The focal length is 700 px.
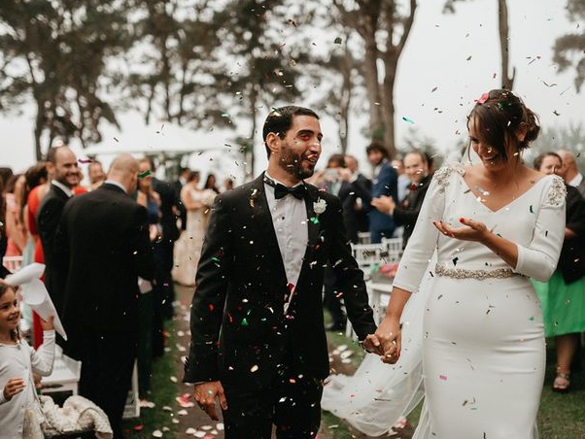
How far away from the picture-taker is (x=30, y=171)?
22.0 ft

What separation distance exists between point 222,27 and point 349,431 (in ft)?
68.1

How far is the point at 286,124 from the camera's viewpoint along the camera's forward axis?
10.1 feet

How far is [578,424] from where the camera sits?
5.20m

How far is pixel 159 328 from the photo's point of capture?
8.03 metres

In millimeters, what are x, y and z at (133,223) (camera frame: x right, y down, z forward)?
(-1105, 30, 4842)

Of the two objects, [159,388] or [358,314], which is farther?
[159,388]

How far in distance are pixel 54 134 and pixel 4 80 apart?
4254 millimetres

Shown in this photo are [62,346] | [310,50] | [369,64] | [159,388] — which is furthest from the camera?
[310,50]

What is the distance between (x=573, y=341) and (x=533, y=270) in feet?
12.2

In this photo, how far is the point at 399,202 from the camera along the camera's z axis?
32.0 feet

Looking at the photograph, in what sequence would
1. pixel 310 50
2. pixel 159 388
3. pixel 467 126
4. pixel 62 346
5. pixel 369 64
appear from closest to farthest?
pixel 467 126 < pixel 62 346 < pixel 159 388 < pixel 369 64 < pixel 310 50

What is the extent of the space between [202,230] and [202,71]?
17.2 metres

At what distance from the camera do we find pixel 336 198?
326cm

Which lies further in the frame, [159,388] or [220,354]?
[159,388]

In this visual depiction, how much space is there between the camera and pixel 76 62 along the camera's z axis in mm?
26268

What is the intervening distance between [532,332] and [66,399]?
308 cm

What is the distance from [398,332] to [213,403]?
0.89m

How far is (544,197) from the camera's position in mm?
2980

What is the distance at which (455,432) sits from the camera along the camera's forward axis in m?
2.99

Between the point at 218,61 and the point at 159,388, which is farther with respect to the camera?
the point at 218,61

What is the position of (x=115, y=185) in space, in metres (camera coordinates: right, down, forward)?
(-1.30, -0.25, 5.09)

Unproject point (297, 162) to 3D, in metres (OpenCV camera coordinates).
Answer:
(0.02, -0.25, 3.07)
